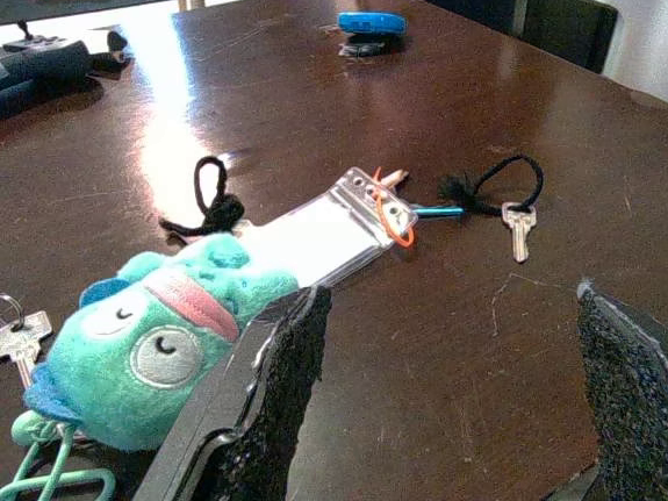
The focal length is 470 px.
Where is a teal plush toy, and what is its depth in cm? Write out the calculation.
Position in the image: (128, 360)
Edges: (73, 424), (235, 238)
Span in the image = sqrt((235 - 73)**2 + (424 - 238)**2) = 247 px
Actual span ~ 9.4 cm
Distance from the camera = focal length * actual span / span in the image = 470 * 9.4 / 247 = 17.9 cm
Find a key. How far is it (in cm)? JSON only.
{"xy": [517, 221], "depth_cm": 27.2}
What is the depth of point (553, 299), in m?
0.231
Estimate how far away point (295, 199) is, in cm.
28.8
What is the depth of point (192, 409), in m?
0.071
